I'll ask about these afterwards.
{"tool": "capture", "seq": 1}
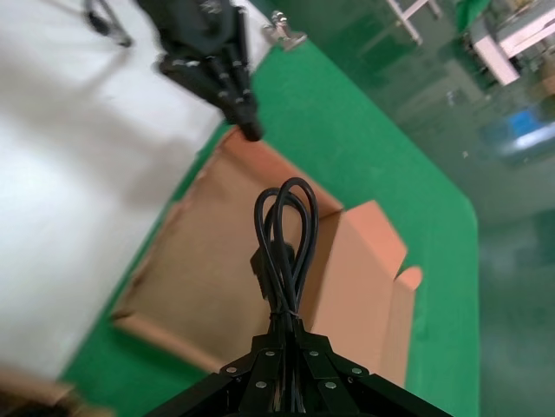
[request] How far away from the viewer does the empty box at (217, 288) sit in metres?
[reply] about 0.371 metres
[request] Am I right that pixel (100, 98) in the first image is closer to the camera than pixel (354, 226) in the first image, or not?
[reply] yes
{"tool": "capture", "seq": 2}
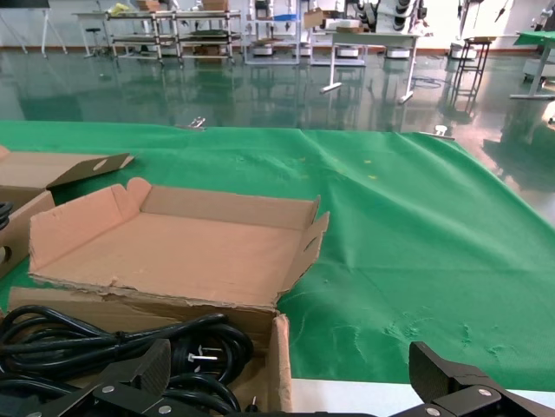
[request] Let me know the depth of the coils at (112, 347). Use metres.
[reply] about 0.247 metres
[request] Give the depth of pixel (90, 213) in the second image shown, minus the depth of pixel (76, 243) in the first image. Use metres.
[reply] 0.052 metres
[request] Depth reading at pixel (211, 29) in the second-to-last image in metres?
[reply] about 0.276 metres
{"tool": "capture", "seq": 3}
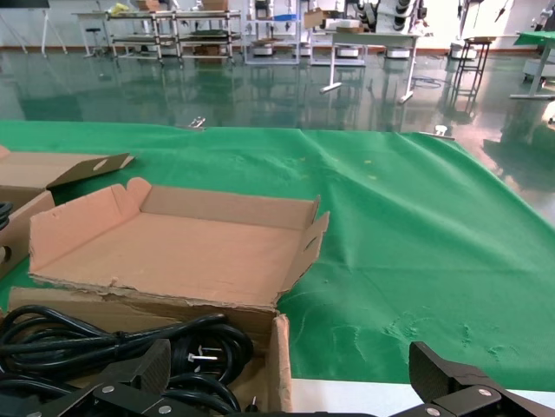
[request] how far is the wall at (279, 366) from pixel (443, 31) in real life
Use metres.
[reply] about 5.161 metres
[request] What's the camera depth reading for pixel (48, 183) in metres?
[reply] about 0.407 metres
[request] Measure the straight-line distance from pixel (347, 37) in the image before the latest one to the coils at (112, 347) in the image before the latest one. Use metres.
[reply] about 3.060 metres
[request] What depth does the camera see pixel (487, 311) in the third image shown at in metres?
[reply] about 0.304 metres
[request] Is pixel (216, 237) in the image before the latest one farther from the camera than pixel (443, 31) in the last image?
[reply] no
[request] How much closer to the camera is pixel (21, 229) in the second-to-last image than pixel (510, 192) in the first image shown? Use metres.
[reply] 2.480 metres
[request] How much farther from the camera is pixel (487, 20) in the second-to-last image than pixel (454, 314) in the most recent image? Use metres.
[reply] 3.811 metres
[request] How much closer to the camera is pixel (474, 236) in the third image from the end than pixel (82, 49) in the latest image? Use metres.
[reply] 4.527 metres
